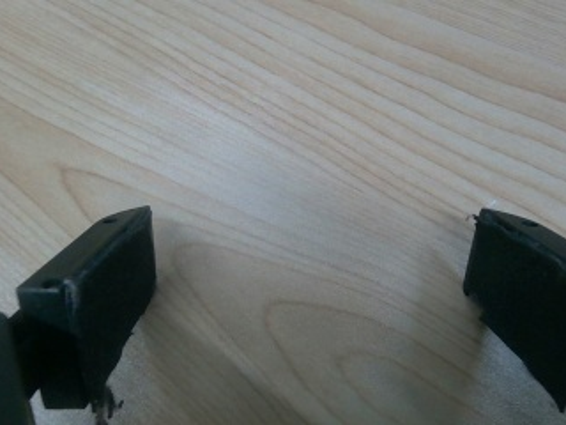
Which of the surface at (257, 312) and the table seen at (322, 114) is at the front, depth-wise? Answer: The closer one is the surface at (257, 312).
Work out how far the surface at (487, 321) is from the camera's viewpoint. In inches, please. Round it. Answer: 3 in or so.
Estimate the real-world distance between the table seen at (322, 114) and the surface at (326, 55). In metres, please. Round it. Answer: I get 0.03 m.
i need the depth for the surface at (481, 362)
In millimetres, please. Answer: Depth: 95 mm.
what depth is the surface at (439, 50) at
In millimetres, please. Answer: The camera is 143 mm from the surface at (439, 50).
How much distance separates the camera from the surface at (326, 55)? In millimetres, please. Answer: 141 mm, roughly.
